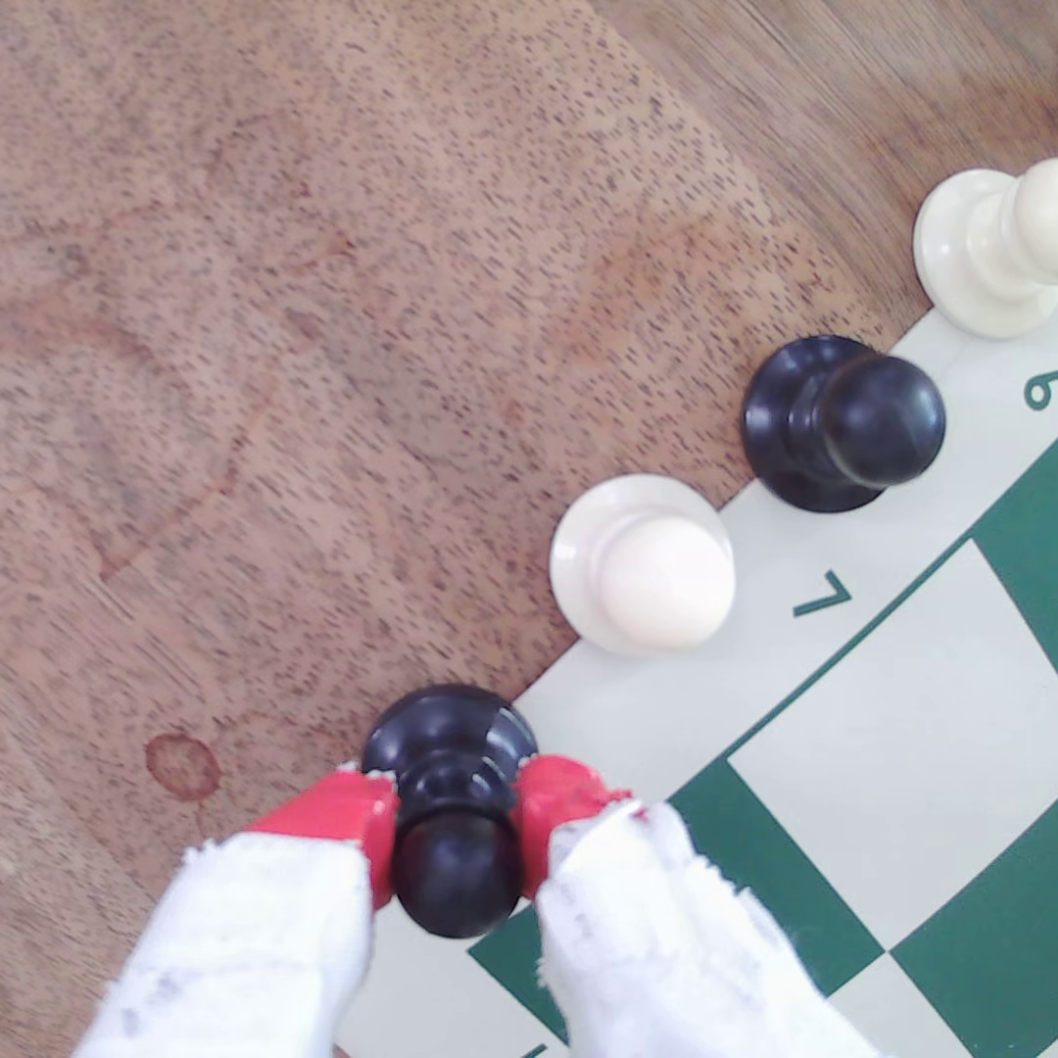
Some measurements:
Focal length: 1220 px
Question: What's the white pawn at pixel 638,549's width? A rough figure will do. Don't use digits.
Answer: Two centimetres.

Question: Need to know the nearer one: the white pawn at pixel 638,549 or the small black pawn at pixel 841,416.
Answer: The small black pawn.

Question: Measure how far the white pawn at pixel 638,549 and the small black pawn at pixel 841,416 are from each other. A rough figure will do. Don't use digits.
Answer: Three centimetres.

